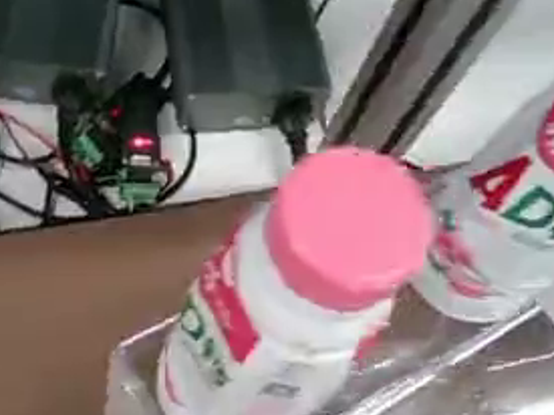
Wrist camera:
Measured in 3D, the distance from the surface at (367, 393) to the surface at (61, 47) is 35.6 centimeters.
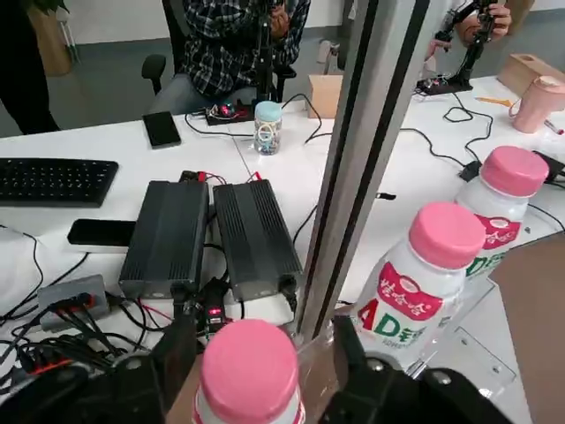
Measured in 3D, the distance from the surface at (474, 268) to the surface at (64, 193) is 76.0 centimeters.
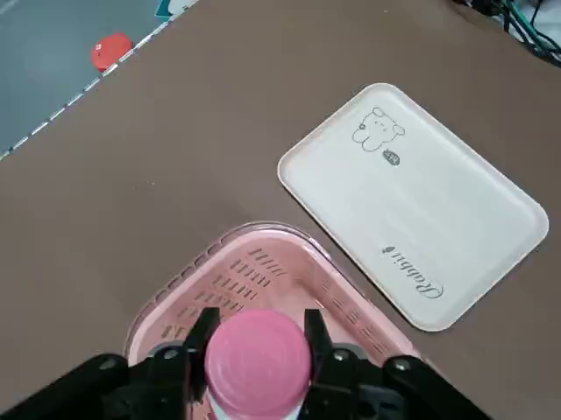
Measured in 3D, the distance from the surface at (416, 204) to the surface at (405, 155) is 7.3 centimeters.
